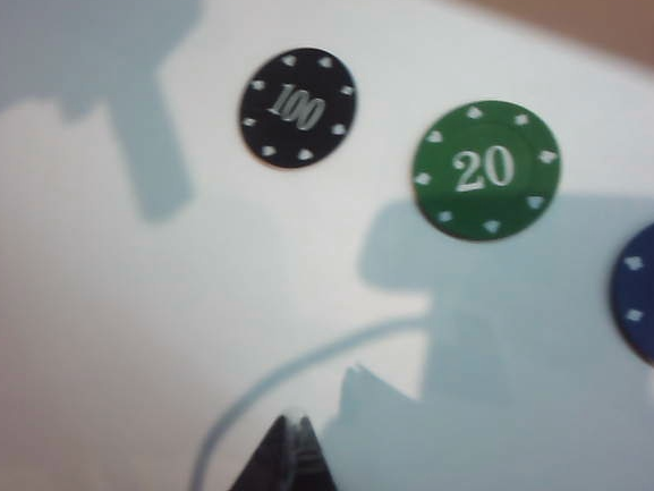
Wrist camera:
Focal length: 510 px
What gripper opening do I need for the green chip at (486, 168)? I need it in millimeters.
38 mm
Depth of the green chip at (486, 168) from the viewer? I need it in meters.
0.140 m
